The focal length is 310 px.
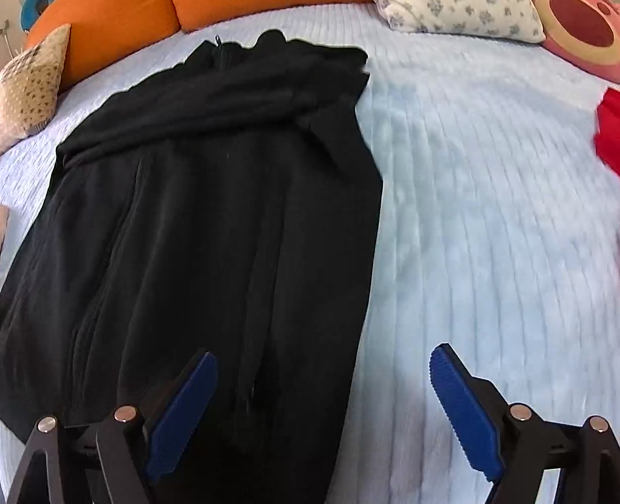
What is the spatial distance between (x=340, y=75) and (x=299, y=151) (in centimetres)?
15.4

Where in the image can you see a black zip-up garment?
[204, 212]

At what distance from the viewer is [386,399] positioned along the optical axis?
0.534 ft

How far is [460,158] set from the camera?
262 mm

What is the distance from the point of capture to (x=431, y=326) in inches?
7.49

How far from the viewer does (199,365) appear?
106 millimetres

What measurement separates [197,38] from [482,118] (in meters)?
0.74

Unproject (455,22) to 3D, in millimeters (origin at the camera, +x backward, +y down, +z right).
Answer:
(-468, -499, 301)

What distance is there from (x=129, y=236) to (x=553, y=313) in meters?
0.33

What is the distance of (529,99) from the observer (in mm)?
329

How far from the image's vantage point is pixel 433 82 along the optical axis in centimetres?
35.8

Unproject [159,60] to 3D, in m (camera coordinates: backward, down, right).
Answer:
(-0.605, -0.489, -0.387)

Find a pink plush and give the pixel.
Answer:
(584, 22)

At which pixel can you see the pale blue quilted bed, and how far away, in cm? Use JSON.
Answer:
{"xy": [485, 212], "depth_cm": 22.9}

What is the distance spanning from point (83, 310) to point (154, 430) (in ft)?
0.54

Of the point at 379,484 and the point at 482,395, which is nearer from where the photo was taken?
the point at 482,395

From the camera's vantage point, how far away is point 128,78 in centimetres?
58.9

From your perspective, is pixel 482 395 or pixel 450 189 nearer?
pixel 482 395

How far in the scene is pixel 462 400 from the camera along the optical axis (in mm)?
82

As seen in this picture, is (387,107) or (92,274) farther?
(387,107)
